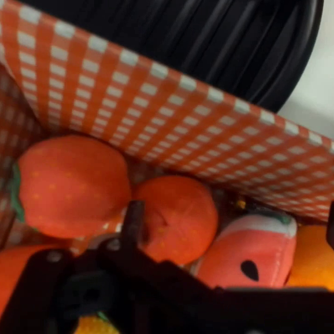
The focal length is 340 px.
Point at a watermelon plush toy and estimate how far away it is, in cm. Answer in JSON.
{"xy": [249, 255], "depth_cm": 17.0}
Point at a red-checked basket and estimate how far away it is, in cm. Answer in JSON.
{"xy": [150, 101], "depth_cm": 13.4}
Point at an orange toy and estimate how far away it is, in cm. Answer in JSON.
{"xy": [319, 259], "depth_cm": 18.7}
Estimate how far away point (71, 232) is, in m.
0.172
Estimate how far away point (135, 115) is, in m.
0.150
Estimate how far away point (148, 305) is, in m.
0.093
